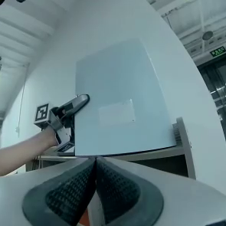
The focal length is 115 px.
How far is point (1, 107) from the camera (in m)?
3.349
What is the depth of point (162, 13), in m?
1.172
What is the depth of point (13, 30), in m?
1.322
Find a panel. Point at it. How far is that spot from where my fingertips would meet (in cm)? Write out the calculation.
Where the fingertips would meet: at (91, 156), depth ≈ 10.7 cm
Panel: at (121, 99), depth ≈ 30.4 cm
Ahead = object depth − fingertip depth = 30.4 − 10.7 = 19.7 cm
Right of the fingertips ≈ 6.8 cm
Down from the fingertips ≈ -5.9 cm
Straight-line distance = √(ahead² + right² + down²) = √(19.7² + 6.8² + (-5.9)²) = 21.7 cm
